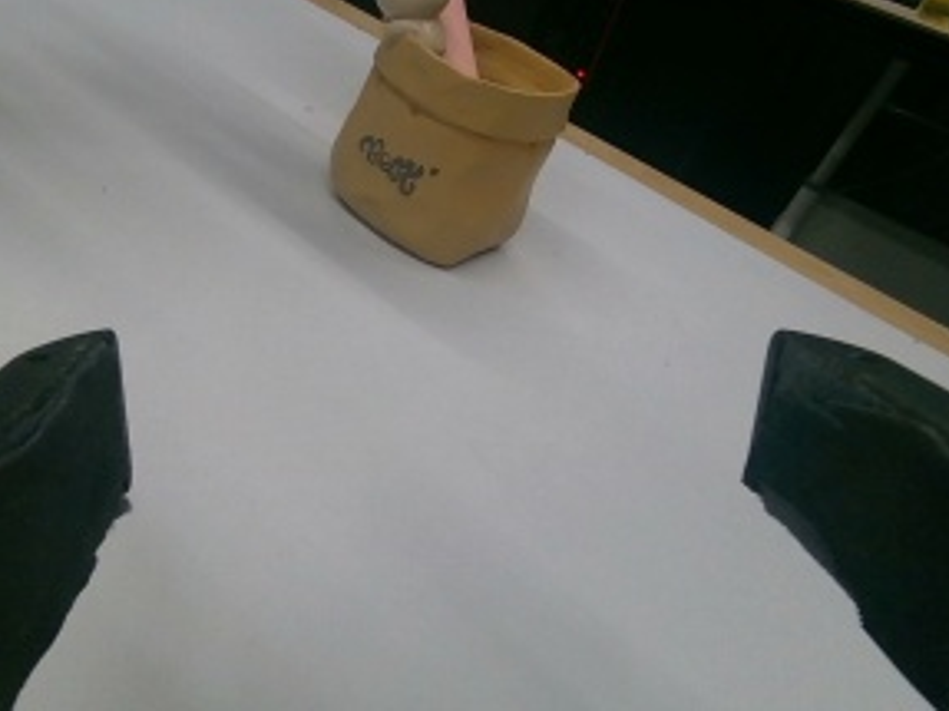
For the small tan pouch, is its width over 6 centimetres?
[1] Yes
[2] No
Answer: [1]
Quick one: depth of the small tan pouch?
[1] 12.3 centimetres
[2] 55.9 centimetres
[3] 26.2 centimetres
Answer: [3]
